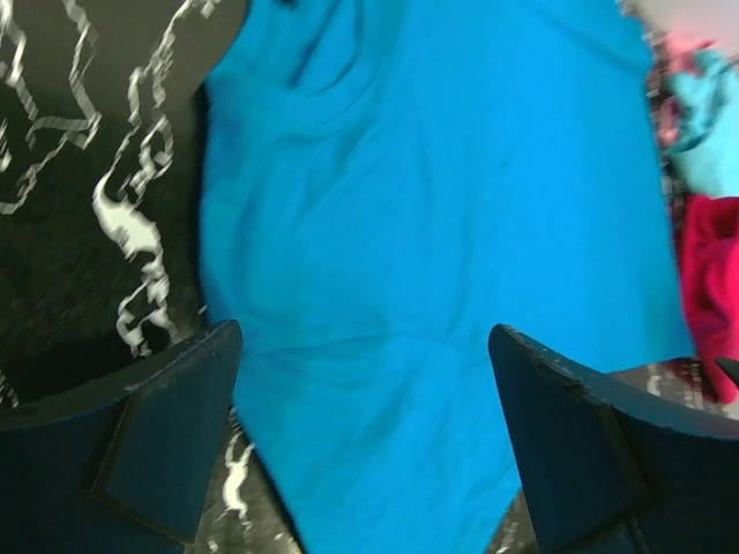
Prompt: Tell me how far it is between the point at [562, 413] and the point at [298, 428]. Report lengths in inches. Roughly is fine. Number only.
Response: 6

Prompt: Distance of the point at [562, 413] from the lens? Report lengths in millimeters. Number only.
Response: 95

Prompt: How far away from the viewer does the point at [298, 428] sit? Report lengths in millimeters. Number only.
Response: 208

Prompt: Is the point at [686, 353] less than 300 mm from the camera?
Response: No.

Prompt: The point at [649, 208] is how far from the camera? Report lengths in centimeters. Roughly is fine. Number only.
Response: 55

